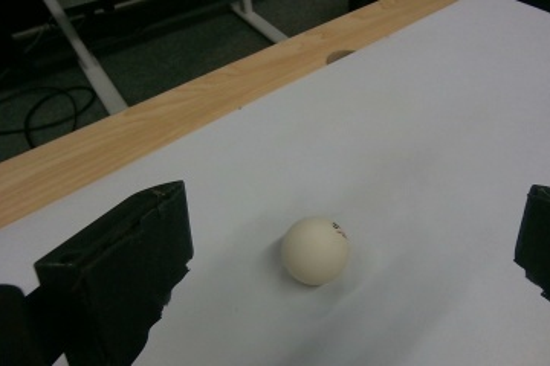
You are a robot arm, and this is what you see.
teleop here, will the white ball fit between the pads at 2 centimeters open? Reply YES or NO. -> NO
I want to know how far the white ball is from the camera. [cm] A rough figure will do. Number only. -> 18
